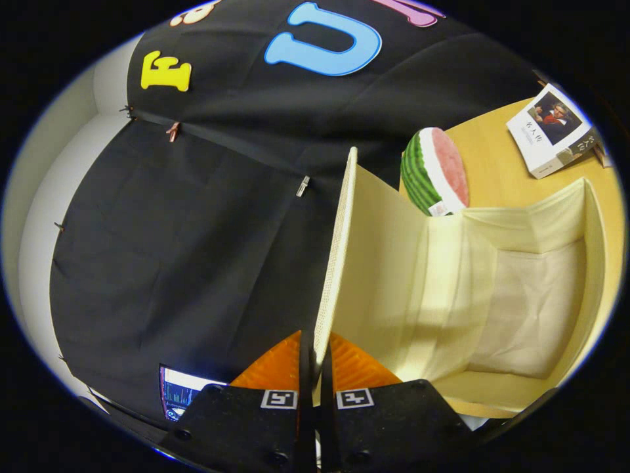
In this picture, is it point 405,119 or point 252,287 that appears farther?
point 252,287

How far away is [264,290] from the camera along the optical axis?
2.698 ft

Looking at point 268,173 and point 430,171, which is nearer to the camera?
point 430,171

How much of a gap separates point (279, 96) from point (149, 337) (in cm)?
119.6

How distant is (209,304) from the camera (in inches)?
29.12

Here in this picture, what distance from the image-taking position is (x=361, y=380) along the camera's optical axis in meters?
0.078

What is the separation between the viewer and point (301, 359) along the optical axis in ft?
0.326

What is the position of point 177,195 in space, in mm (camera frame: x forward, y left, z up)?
(775, 589, 208)

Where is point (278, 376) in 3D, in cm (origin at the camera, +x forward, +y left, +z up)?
(8.2, 1.8, -7.7)

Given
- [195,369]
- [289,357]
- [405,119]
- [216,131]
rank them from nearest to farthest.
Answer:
[289,357] < [405,119] < [195,369] < [216,131]

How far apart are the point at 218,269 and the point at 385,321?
2.489ft

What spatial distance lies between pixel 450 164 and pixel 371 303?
404mm

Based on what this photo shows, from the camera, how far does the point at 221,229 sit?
0.815 metres

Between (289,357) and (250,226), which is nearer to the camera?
(289,357)

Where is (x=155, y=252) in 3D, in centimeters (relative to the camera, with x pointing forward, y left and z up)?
(70.9, 65.5, -6.7)

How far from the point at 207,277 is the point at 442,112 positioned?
3.536 ft

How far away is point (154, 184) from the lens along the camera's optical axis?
743mm

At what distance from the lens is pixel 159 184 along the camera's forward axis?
752 mm

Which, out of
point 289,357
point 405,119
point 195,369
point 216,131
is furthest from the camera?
point 216,131

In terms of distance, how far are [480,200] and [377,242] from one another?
376mm

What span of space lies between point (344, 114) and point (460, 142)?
39.2cm

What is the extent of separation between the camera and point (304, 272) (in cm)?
88.4

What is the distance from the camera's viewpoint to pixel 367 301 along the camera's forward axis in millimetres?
165
